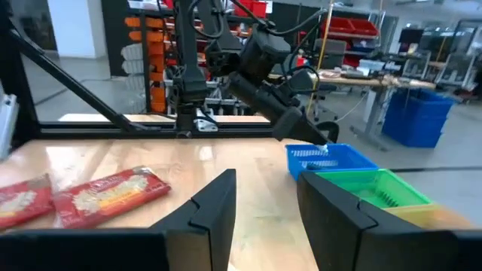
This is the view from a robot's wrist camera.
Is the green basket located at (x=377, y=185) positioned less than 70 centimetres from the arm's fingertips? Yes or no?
yes
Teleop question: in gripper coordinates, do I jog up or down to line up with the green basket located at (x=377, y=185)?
down
